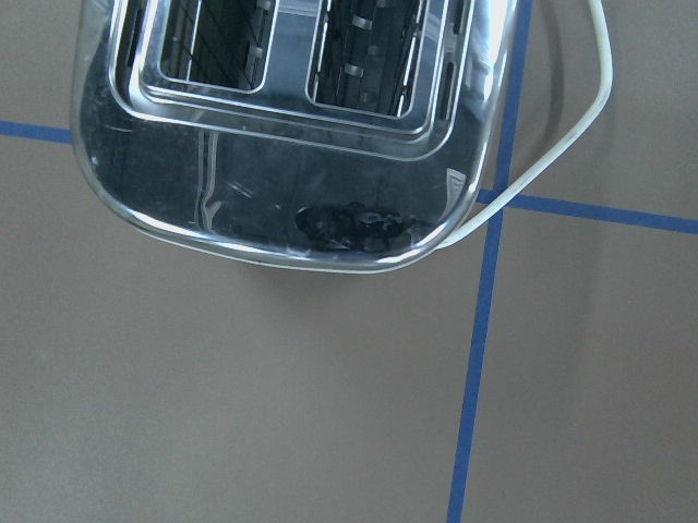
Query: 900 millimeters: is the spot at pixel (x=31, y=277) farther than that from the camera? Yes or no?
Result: no
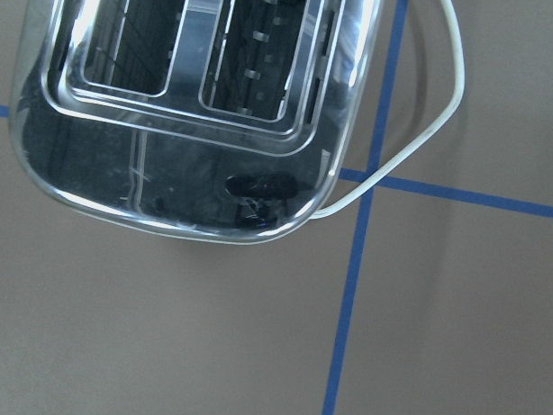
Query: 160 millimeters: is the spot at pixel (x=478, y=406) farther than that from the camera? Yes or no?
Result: yes
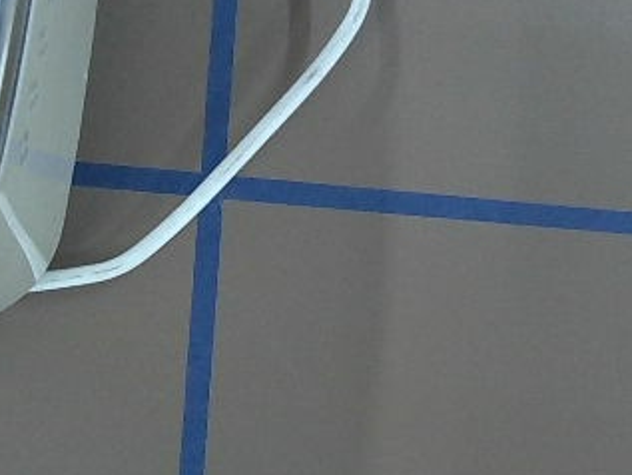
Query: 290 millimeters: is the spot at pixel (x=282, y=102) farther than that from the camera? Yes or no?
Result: yes
